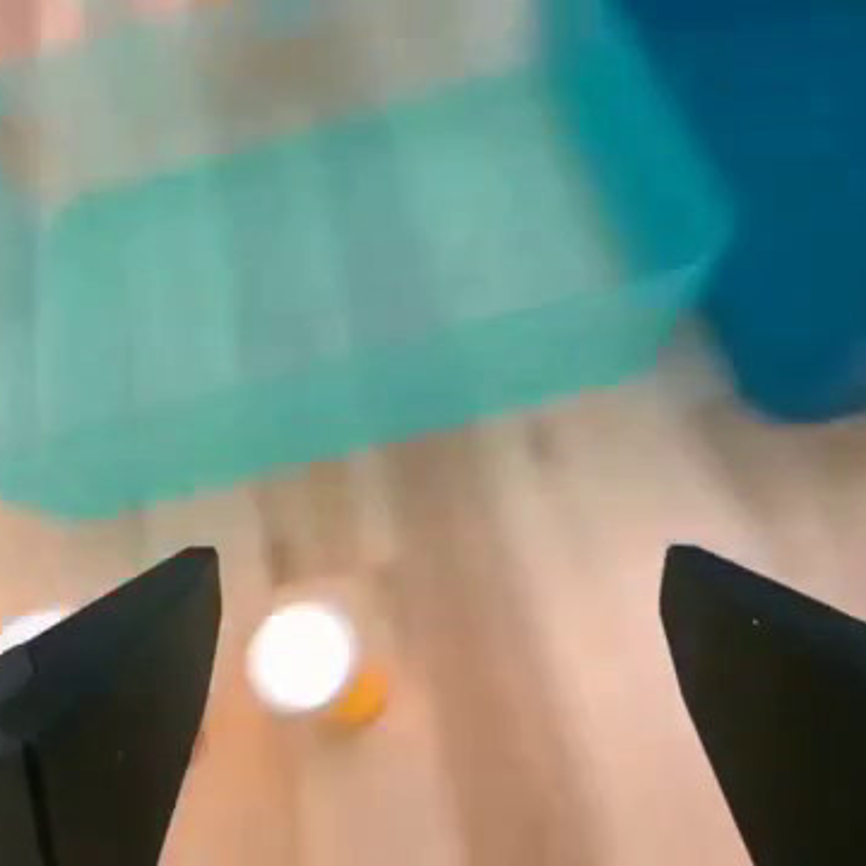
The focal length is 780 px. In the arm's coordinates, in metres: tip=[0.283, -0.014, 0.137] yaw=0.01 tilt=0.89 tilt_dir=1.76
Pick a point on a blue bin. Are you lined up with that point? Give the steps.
Blue bin: pixel (859, 99)
Going straight down, the gripper lands at: (493, 732)
Offset right in the picture ~ 0.163 m
Offset up in the picture ~ 0.227 m
Picture right, in the arm's axes = (cos(yaw), sin(yaw)) = (cos(0.01), sin(0.01)) = (1.000, 0.010)
Picture up, in the arm's axes = (-sin(yaw), cos(yaw)) = (-0.010, 1.000)
Move = offset right * picture right + offset up * picture up = 0.163 * (1.000, 0.010) + 0.227 * (-0.010, 1.000) = (0.161, 0.229) m
Goal = tip + move = (0.283, -0.014) + (0.161, 0.229) = (0.444, 0.215) m
Distance to move = sqrt(0.161**2 + 0.229**2) = 0.280 m
Lined up (within 0.02 m)? 0.280 >= 0.02, so no
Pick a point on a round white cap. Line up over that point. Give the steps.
Round white cap: pixel (282, 674)
Going straight down, the gripper lands at: (493, 732)
Offset right in the picture ~ -0.042 m
Offset up in the picture ~ 0.002 m
Picture right, in the arm's axes = (cos(yaw), sin(yaw)) = (cos(0.01), sin(0.01)) = (1.000, 0.010)
Picture up, in the arm's axes = (-sin(yaw), cos(yaw)) = (-0.010, 1.000)
Move = offset right * picture right + offset up * picture up = -0.042 * (1.000, 0.010) + 0.002 * (-0.010, 1.000) = (-0.042, 0.002) m
Goal = tip + move = (0.283, -0.014) + (-0.042, 0.002) = (0.241, -0.012) m
Distance to move = sqrt((-0.042)**2 + 0.002**2) = 0.042 m
Lined up before moving (within 0.02 m)? 0.042 >= 0.02, so no
